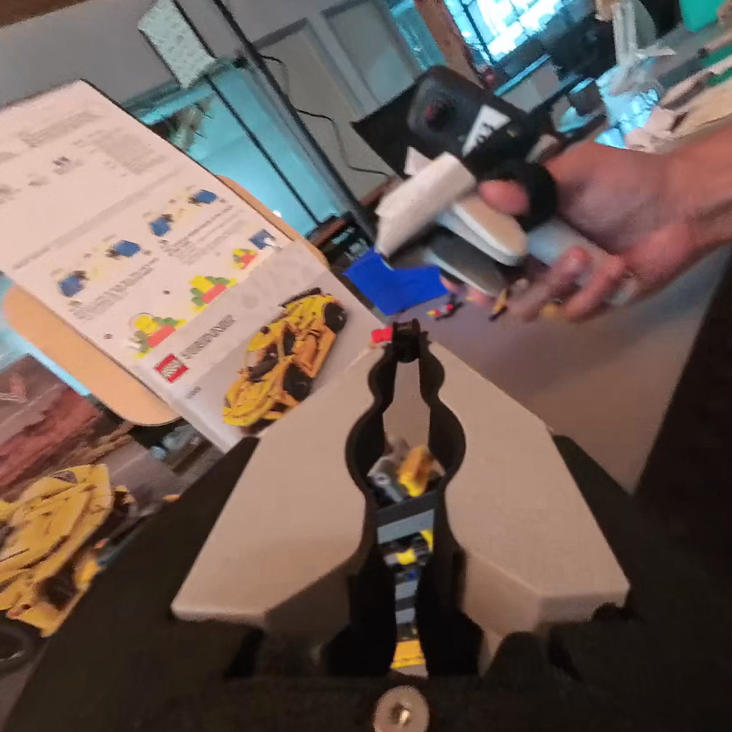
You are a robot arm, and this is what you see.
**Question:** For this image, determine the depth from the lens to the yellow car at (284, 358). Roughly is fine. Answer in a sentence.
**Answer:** The depth of the yellow car at (284, 358) is 59 centimeters.

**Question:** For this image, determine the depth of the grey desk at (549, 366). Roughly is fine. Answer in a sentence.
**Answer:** The depth of the grey desk at (549, 366) is 35 centimeters.

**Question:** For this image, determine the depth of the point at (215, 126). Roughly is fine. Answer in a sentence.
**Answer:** The depth of the point at (215, 126) is 459 centimeters.

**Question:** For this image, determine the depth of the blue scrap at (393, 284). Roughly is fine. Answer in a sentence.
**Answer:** The depth of the blue scrap at (393, 284) is 75 centimeters.

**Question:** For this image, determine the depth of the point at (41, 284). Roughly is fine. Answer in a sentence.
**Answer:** The depth of the point at (41, 284) is 59 centimeters.

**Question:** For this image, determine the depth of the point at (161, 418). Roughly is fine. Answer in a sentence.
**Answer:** The depth of the point at (161, 418) is 56 centimeters.

